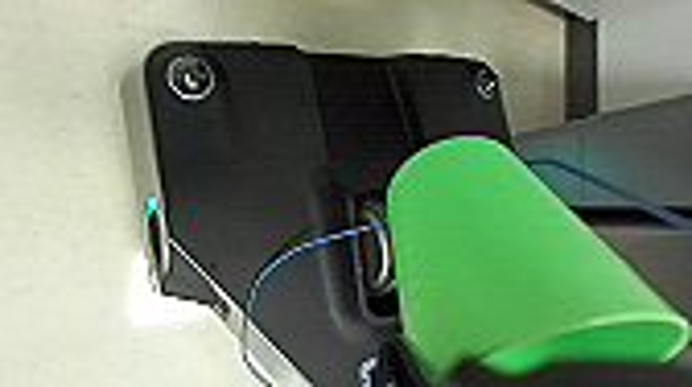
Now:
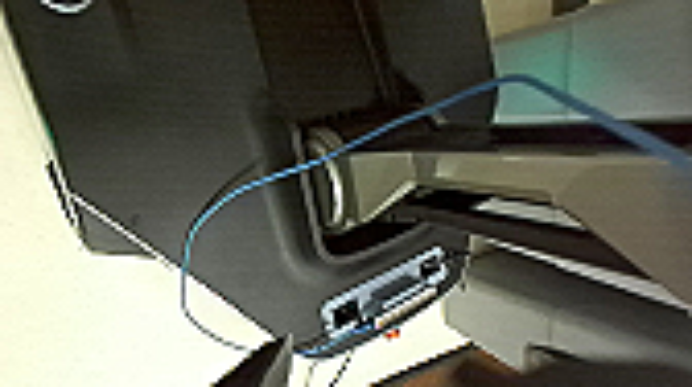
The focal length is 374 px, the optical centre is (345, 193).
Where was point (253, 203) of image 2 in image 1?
[309, 261]
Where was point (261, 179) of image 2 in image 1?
[317, 239]
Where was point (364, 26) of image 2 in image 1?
[406, 121]
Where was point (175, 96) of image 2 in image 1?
[257, 168]
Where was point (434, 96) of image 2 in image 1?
hidden
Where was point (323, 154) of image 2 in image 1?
[373, 220]
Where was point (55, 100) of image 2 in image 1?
[171, 165]
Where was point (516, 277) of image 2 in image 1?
hidden
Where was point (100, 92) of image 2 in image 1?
[204, 161]
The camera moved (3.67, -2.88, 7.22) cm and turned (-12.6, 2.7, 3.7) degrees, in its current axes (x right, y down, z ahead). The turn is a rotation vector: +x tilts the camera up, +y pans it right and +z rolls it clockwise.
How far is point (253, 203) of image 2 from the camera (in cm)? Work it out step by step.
Match in image 1: (309, 261)
Lens distortion: small
Corrected for the turn = (309, 261) rotated by (12.6, -2.7, -3.7) degrees = (294, 181)
Parallax in x = 294 − 253 = 41 px
Pixels from centre = 294 − 345 = -51 px
Depth = (focal length × move right − pixels from centre × move ahead) / parallax = (374 × 3.67 − (-51) × 7.22) / 41 = (1372.58 − (-368.22)) / 41 = 1740.8 / 41 = 42.5 cm
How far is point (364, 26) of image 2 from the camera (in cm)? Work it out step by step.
Match in image 1: (406, 121)
Lens distortion: small
Corrected for the turn = (406, 121) rotated by (12.6, -2.7, -3.7) degrees = (384, 28)
Parallax in x = 384 − 364 = 20 px
Pixels from centre = 384 − 345 = 39 px
Depth = (focal length × move right − pixels from centre × move ahead) / parallax = (374 × 3.67 − 39 × 7.22) / 20 = (1372.58 − 281.58) / 20 = 1091 / 20 = 54.5 cm
